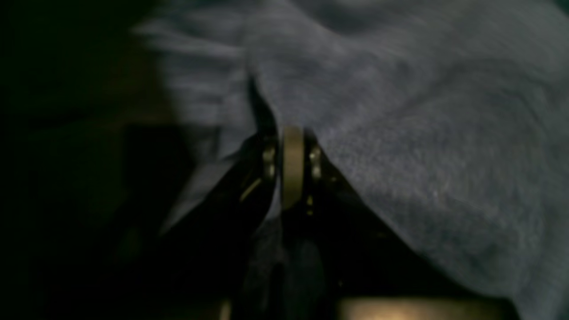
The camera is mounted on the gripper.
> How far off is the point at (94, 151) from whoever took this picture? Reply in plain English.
It's roughly 10.2 centimeters from the lens.
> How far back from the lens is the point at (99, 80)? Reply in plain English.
The point at (99, 80) sits about 10.9 centimeters away.
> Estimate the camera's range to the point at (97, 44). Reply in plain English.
Depth: 11.4 centimeters.
